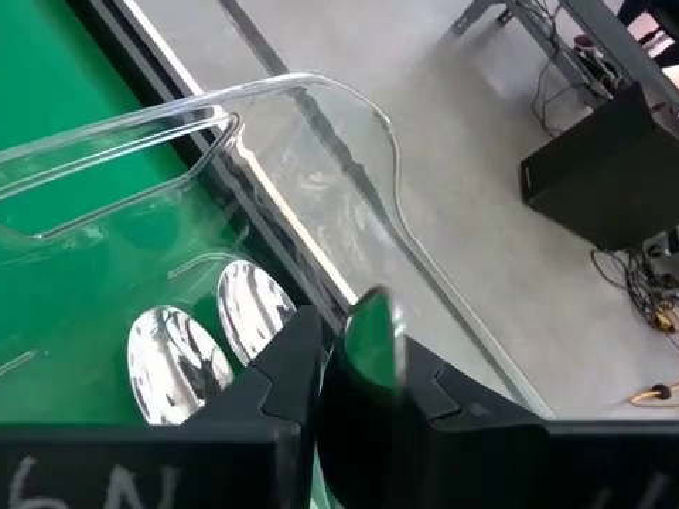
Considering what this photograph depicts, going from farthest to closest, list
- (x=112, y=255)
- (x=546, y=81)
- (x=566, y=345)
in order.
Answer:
(x=546, y=81), (x=566, y=345), (x=112, y=255)

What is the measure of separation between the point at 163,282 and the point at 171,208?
4.0 centimetres

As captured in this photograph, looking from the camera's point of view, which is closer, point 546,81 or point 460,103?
point 460,103

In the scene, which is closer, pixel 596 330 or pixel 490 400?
pixel 490 400

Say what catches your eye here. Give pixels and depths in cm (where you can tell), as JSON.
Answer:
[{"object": "spoon", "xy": [368, 340], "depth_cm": 8.5}, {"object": "clear bin", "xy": [272, 127]}]

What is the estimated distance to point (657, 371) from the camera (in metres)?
2.127

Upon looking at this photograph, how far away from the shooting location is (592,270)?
7.233 feet

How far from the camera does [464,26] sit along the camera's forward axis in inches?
98.38

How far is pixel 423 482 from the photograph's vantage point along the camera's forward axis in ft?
0.210

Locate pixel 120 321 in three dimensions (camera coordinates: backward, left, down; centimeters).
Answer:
(-18.9, 9.4, 2.9)

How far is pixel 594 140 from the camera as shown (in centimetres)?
191.2

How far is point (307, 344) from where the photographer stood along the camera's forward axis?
0.271 feet

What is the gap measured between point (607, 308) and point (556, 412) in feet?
2.303

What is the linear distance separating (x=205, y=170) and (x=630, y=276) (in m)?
2.580

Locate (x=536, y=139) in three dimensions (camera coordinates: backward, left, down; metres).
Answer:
(-2.470, -1.017, -0.600)

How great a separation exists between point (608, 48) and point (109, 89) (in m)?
2.343

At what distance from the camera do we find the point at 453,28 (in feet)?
8.258

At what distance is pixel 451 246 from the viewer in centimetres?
173.5
